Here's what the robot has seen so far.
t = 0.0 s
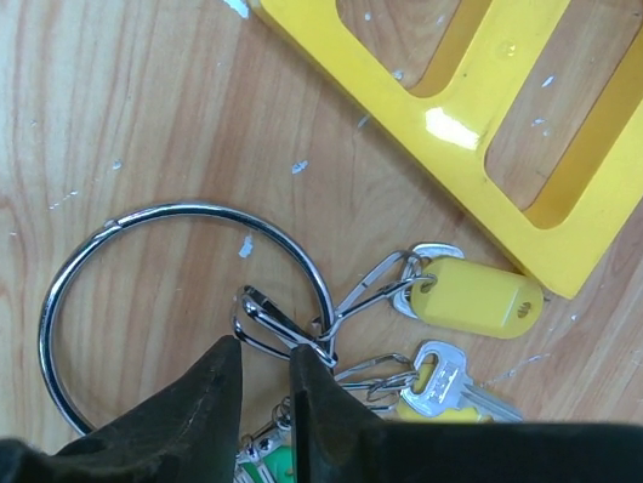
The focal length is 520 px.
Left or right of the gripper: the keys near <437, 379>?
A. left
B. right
B. right
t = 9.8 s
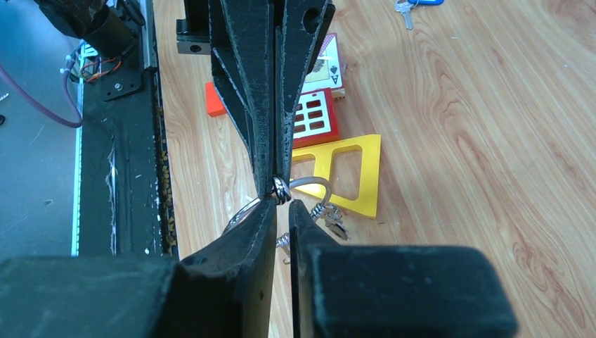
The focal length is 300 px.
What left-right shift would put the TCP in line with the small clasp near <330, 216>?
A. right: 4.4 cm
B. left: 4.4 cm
A. right: 4.4 cm
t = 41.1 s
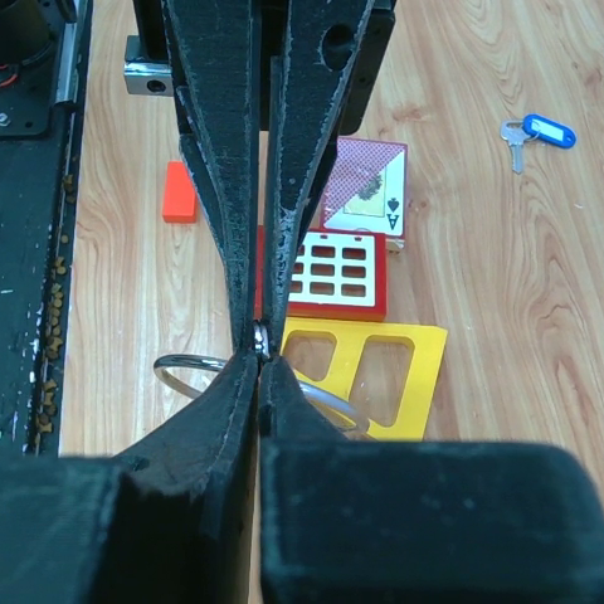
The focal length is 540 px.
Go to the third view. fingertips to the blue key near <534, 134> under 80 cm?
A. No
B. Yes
B. Yes
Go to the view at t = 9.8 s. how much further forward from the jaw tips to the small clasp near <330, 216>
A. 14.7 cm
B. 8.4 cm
B. 8.4 cm
